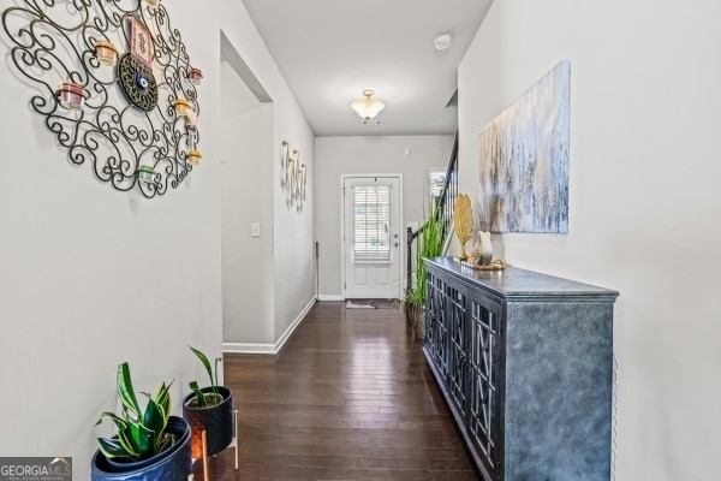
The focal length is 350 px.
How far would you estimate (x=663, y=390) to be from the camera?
3.59 feet

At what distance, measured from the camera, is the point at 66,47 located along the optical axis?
1.00 m

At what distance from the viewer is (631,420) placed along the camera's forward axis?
1216 millimetres

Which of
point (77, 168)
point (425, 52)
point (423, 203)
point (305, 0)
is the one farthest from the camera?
point (423, 203)

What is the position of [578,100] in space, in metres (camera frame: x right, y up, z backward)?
(0.93, 0.60, -1.50)

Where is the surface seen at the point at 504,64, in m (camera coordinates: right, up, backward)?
(0.93, 1.14, -2.27)

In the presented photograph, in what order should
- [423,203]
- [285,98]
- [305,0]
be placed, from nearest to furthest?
[305,0], [285,98], [423,203]

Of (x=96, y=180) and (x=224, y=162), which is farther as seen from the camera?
(x=224, y=162)

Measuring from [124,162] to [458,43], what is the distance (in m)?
2.73

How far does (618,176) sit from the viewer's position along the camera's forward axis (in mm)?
1266

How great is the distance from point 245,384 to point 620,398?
90.2 inches

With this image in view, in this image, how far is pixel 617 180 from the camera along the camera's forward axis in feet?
4.17

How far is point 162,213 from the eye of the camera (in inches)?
58.2

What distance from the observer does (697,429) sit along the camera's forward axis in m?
0.99

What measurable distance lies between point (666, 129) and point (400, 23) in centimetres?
215

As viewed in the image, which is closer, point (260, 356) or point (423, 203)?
point (260, 356)

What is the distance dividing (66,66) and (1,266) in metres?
0.58

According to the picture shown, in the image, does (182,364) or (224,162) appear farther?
(224,162)

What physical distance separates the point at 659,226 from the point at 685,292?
0.21m

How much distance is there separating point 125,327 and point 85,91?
787 mm

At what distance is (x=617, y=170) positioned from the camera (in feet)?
4.17

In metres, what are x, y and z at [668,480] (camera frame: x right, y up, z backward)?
(0.95, -0.74, -1.08)

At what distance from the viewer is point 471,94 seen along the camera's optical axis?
2969mm
